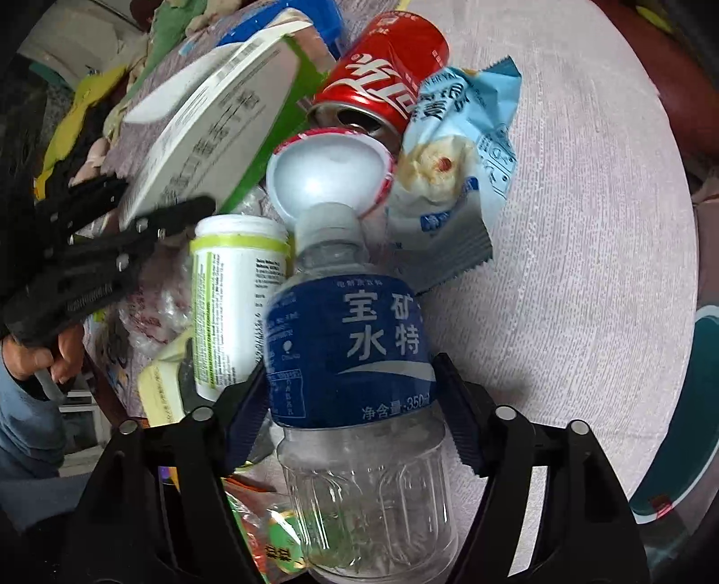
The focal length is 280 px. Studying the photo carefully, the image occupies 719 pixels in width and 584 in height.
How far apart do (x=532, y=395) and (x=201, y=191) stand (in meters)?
0.22

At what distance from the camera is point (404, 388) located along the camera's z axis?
0.272 ft

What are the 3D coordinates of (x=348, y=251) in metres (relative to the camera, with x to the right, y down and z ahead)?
(-0.003, -0.015, 0.110)

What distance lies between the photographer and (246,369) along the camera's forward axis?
113mm

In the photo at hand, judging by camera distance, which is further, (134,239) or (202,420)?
(134,239)

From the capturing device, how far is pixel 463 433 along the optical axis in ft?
0.25

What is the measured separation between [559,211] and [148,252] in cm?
23.4

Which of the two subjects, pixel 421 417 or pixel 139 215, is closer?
pixel 421 417

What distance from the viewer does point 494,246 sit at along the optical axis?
0.12m

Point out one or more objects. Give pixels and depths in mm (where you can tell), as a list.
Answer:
- blue label [345,350]: 82 mm
- light-blue snack wrapper [453,179]
- teal bin [688,418]
- green band [238,242]
- white cup [333,170]
- red can [382,77]

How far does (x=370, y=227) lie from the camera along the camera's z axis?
138 millimetres

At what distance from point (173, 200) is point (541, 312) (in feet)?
0.70

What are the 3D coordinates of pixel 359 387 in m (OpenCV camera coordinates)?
(0.001, 0.029, 0.079)

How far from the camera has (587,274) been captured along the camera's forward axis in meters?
0.10

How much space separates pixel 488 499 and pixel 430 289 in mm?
99

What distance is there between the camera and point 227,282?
0.368ft

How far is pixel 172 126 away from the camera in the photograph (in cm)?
12.5

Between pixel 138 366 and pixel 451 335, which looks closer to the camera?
pixel 451 335
